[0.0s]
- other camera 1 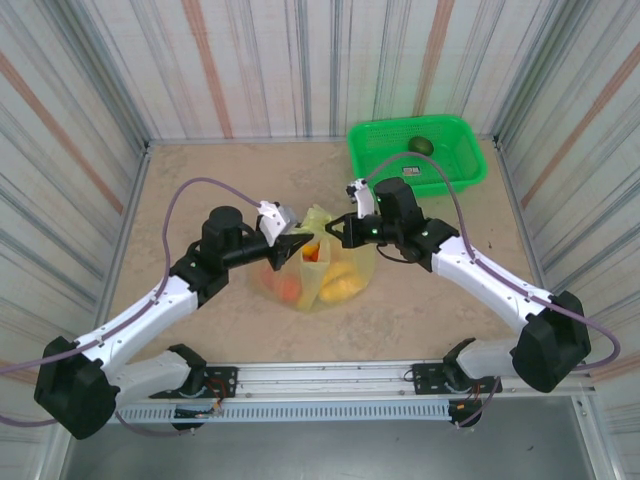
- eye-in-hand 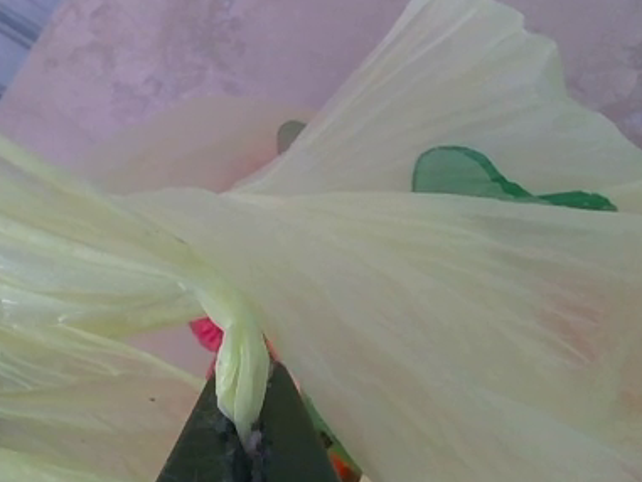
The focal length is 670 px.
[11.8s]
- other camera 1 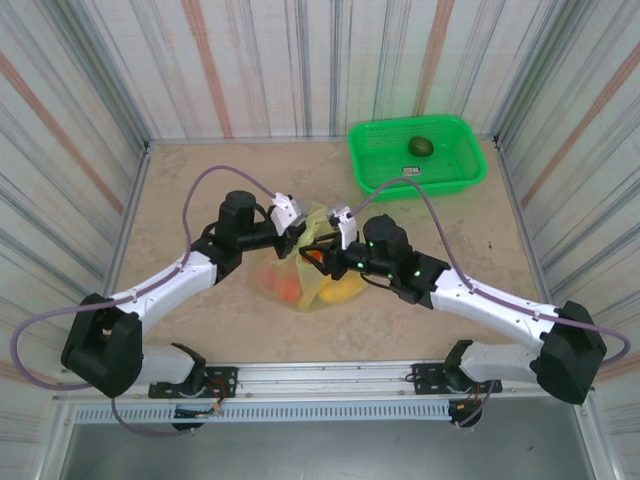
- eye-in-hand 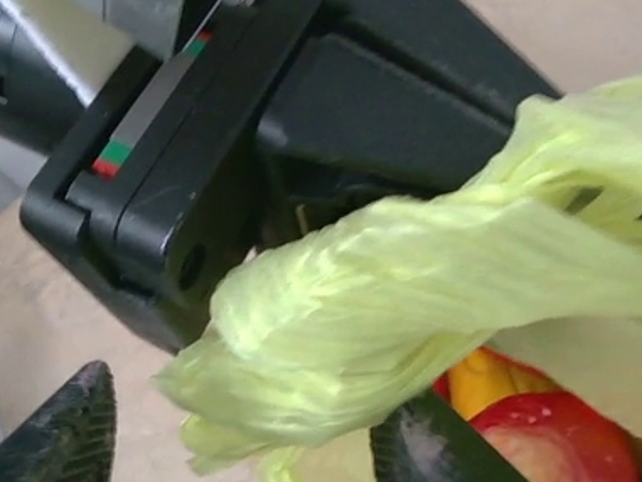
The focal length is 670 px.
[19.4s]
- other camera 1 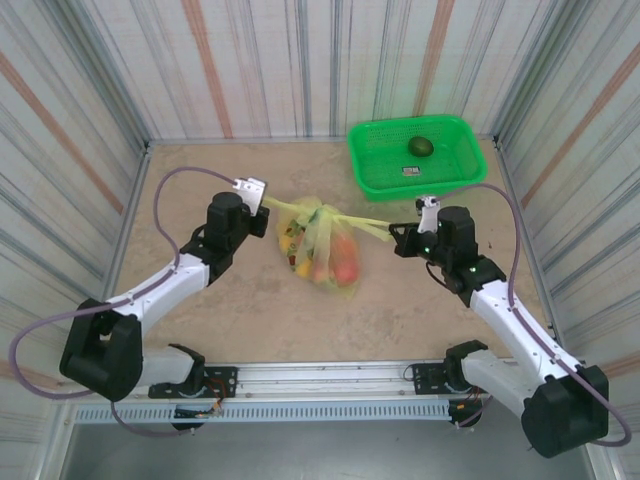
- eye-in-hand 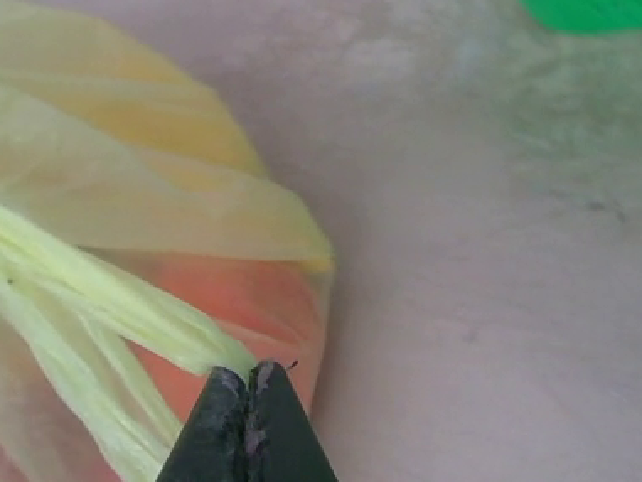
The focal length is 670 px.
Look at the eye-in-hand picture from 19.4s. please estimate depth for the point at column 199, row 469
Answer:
7.0 cm.
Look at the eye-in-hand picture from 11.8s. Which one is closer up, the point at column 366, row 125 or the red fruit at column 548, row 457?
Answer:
The point at column 366, row 125.
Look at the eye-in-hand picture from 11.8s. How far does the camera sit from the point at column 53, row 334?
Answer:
47.1 cm.
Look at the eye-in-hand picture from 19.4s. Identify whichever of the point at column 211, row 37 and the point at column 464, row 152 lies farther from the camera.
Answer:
The point at column 211, row 37.
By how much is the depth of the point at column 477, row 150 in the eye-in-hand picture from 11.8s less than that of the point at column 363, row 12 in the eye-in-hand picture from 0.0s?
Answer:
29.0 cm.
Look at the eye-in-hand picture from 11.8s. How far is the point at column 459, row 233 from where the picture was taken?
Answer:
7.6 cm.
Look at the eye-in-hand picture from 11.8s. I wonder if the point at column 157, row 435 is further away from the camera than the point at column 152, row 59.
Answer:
Yes.
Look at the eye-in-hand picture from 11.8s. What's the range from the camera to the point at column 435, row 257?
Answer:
7.7 cm.
